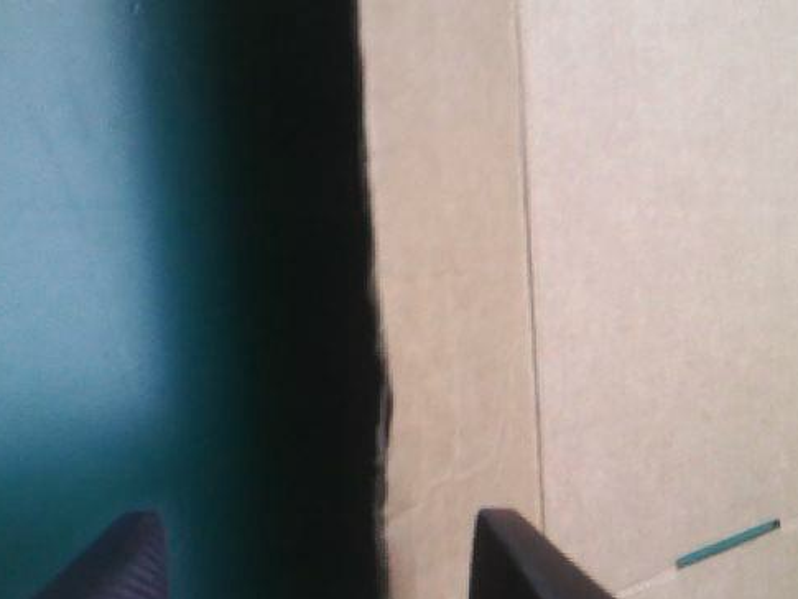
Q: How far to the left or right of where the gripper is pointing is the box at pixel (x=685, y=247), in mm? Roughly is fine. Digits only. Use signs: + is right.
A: 113
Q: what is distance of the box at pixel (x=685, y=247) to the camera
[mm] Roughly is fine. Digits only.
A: 251
